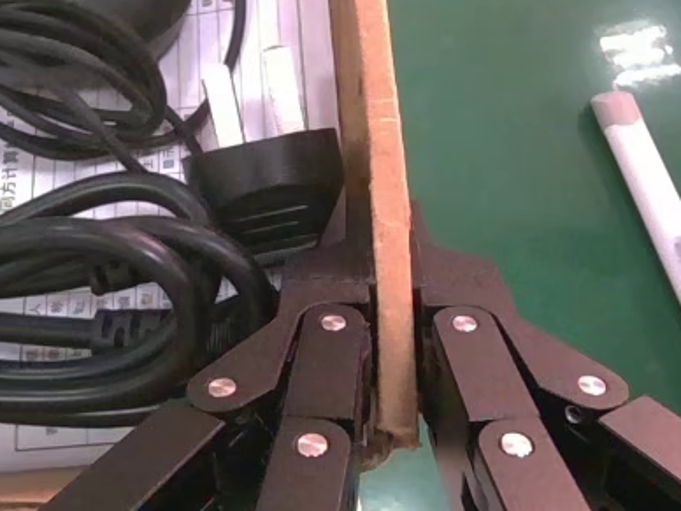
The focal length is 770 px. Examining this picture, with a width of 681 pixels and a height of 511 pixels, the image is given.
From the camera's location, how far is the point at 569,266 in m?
0.927

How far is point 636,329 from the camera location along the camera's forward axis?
910 millimetres

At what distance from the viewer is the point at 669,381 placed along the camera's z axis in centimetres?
89.4

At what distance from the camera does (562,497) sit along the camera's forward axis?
8.1cm

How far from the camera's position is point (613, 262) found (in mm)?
934

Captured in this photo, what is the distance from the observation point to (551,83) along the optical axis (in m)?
1.010
